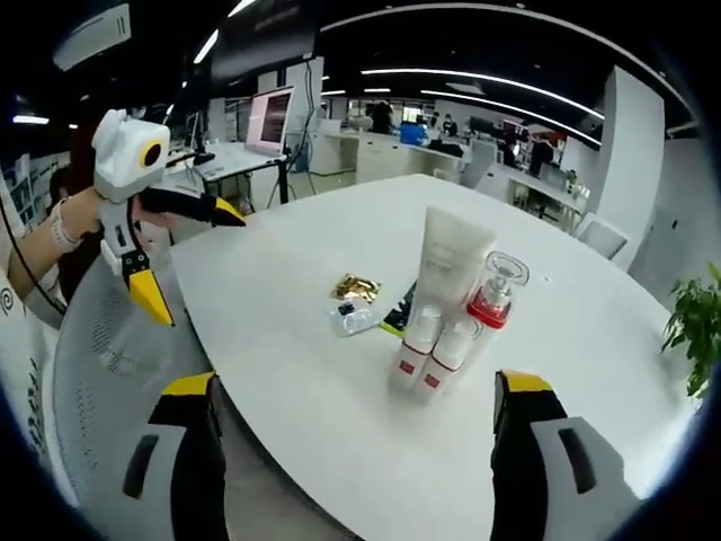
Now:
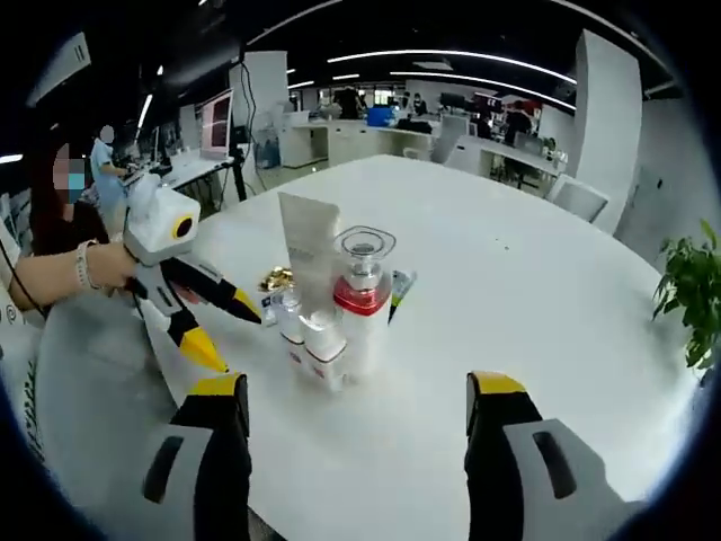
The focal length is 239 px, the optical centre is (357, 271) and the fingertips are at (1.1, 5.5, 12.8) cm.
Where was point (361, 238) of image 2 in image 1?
[503, 263]
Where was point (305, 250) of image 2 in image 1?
[446, 265]
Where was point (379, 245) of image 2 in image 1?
[517, 271]
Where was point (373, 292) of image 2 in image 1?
[501, 309]
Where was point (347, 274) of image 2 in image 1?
[486, 291]
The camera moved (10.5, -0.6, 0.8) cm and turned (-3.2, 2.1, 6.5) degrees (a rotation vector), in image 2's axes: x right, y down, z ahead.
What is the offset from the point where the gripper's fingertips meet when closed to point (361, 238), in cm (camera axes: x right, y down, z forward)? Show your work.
Same point in image 1: (503, 263)
Lens distortion: too large to triangulate
Estimated depth ≈ 16.0 cm
Right of the camera = (x − centre x) × depth ÷ focal length = (361 − 357) × 16.0 ÷ 239 = 0.3 cm
Down from the camera = (y − centre y) × depth ÷ focal length = (238 − 271) × 16.0 ÷ 239 = -2.2 cm
From the fingertips = (right, down, depth) − fingertips = (0.3, -2.2, 16.0) − (1.1, 5.5, 12.8) = (-0.8, -7.7, 3.2) cm
Between the fingers? no
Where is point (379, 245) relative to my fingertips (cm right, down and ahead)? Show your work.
Same point in image 1: (517, 271)
Lens distortion: too large to triangulate
Estimated depth ≈ 15.3 cm
Right of the camera = (x − centre x) × depth ÷ focal length = (379 − 357) × 15.3 ÷ 239 = 1.4 cm
Down from the camera = (y − centre y) × depth ÷ focal length = (245 − 271) × 15.3 ÷ 239 = -1.7 cm
From the fingertips = (right, down, depth) − fingertips = (1.4, -1.7, 15.3) − (1.1, 5.5, 12.8) = (0.3, -7.2, 2.5) cm
Between the fingers? no
